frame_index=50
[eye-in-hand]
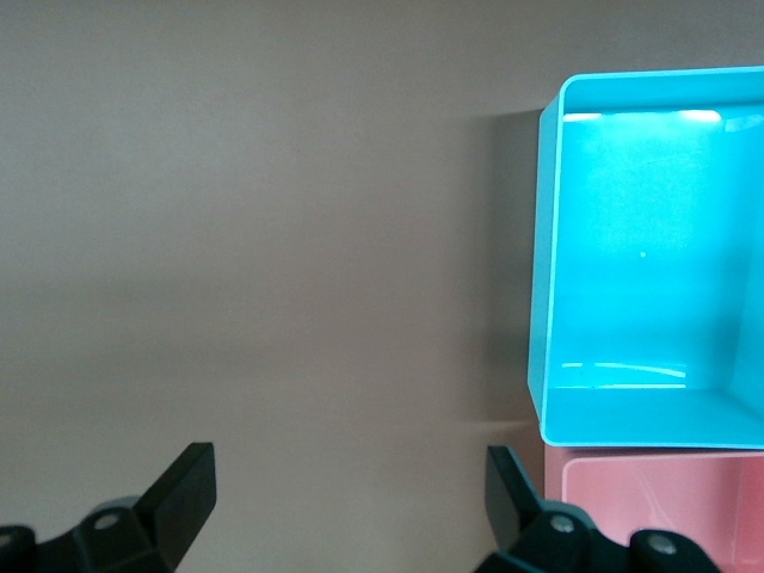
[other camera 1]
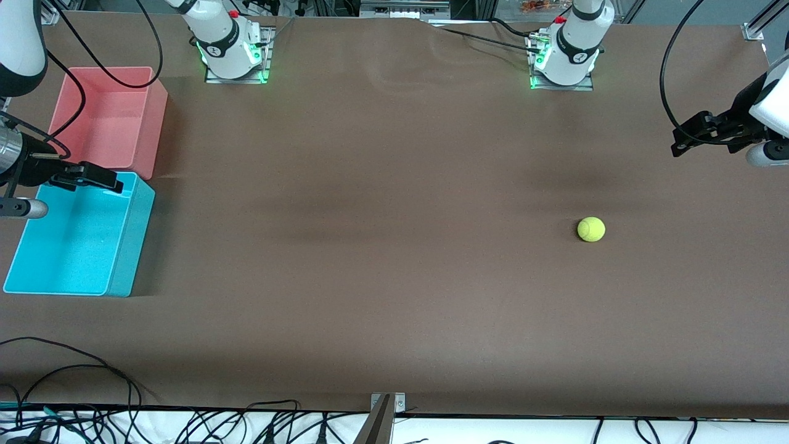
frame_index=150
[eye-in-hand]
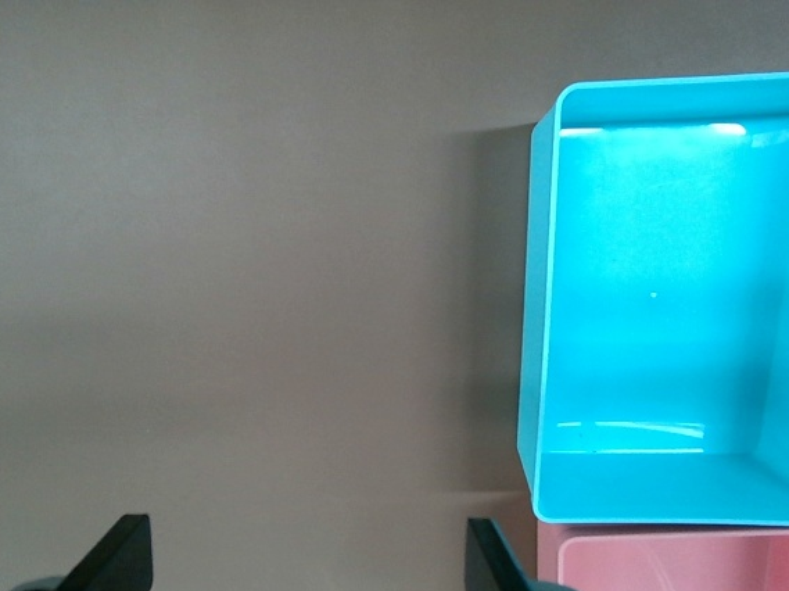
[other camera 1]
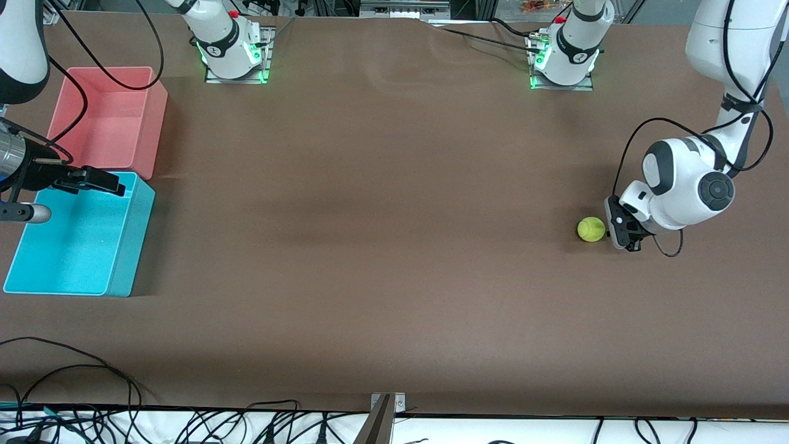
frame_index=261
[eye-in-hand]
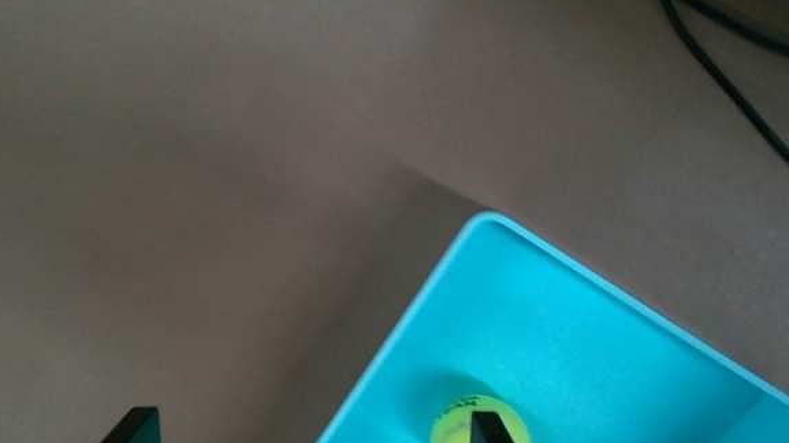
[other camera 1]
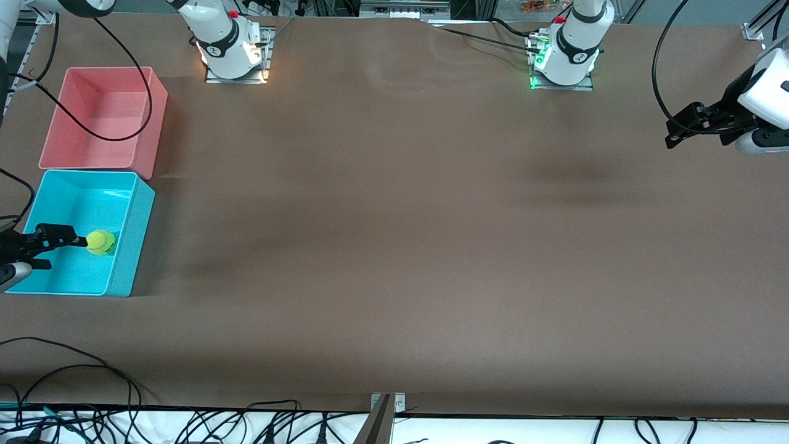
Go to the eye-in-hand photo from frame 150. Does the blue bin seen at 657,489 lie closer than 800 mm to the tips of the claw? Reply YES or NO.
YES
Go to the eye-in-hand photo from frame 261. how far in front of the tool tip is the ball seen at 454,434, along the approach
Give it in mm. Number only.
153
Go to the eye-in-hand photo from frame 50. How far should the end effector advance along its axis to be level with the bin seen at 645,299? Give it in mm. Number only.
321
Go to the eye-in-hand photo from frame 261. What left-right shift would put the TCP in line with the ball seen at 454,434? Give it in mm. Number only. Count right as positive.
74
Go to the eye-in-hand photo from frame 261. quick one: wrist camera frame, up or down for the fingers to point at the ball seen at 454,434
down
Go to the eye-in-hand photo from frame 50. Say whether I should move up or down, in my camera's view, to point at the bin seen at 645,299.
up
